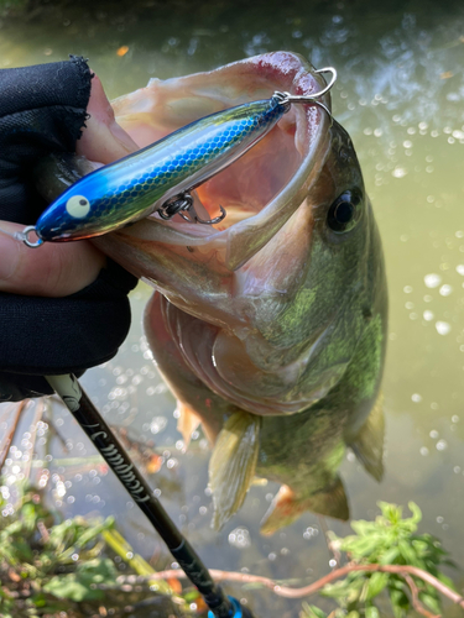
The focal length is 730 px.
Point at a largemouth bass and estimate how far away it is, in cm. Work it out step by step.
Location: (266, 293)
Edges: (236, 63), (296, 516)
Apparent span = √((296 − 236)² + (516 − 63)²) = 457 px
Actual span ≈ 17.0 cm
Distance from the camera = focal length × actual span / apparent span = 730 × 17.0 / 457 = 27.2 cm
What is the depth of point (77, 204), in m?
0.180
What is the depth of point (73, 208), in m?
0.180
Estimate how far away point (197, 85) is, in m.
0.239
